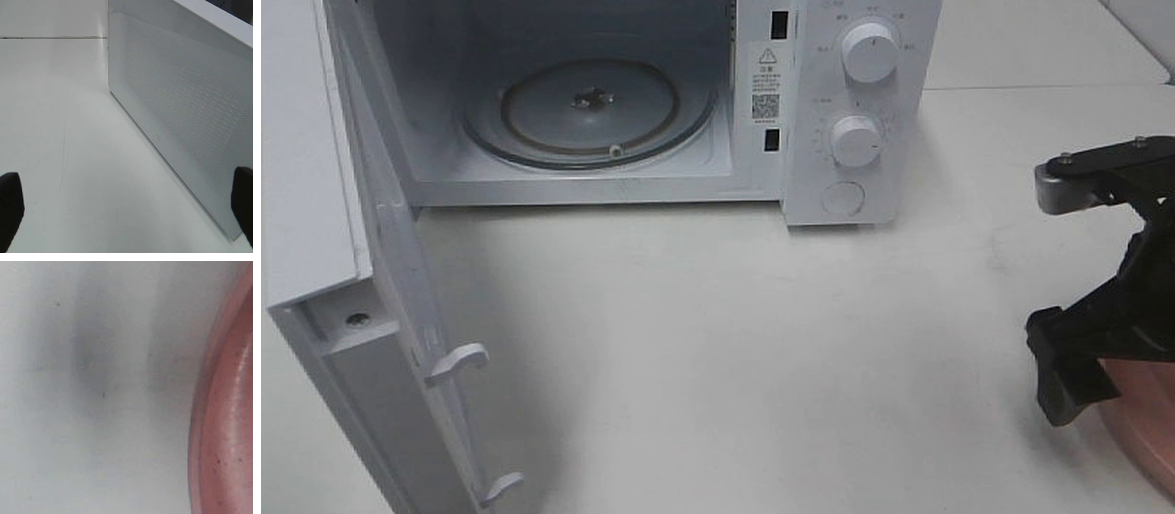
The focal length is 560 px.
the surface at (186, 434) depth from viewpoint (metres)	0.194
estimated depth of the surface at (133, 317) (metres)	0.181
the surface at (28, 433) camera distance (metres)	0.192
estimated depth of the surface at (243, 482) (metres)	0.189
